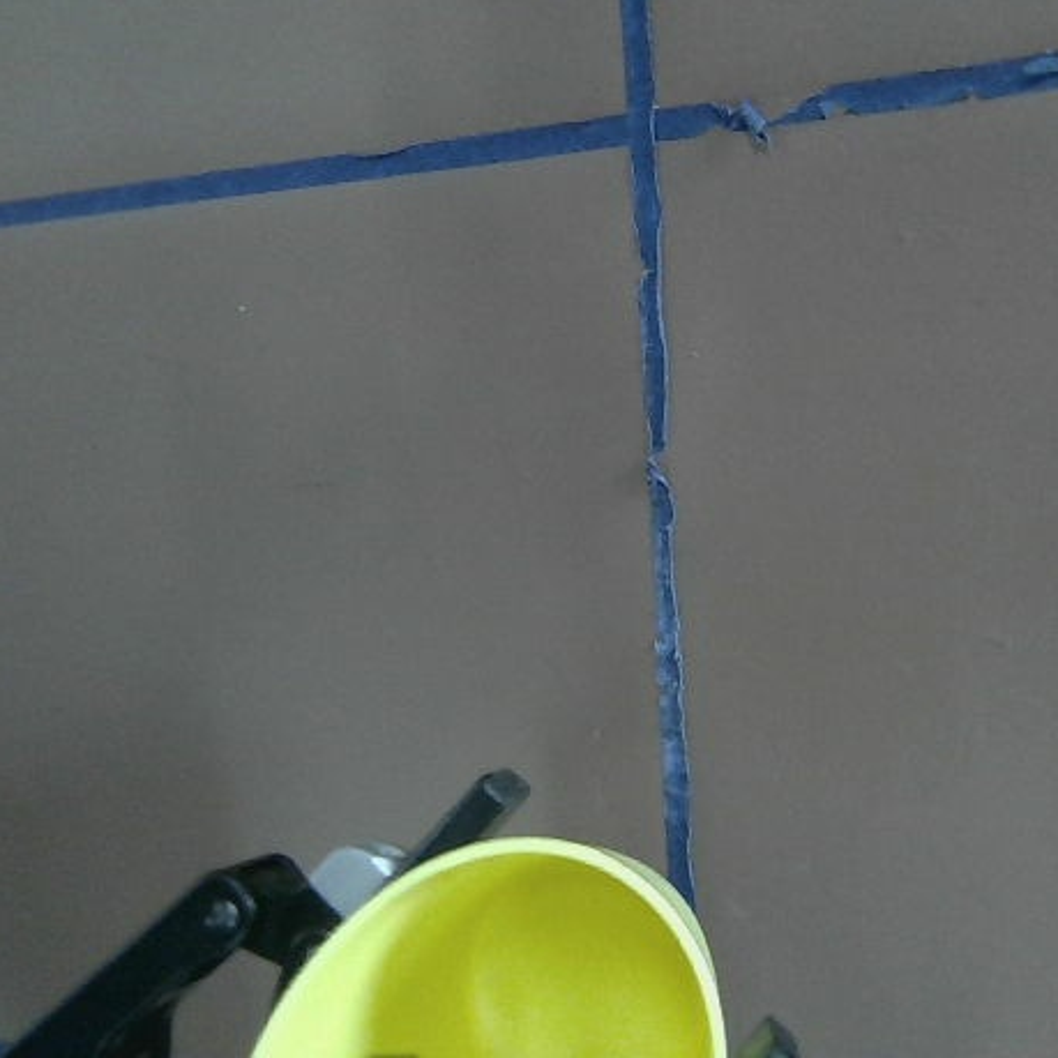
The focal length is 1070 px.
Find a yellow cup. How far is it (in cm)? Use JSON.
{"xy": [515, 948], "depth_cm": 21.3}
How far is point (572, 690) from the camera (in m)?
0.38
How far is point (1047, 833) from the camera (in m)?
0.33
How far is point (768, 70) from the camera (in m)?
0.32
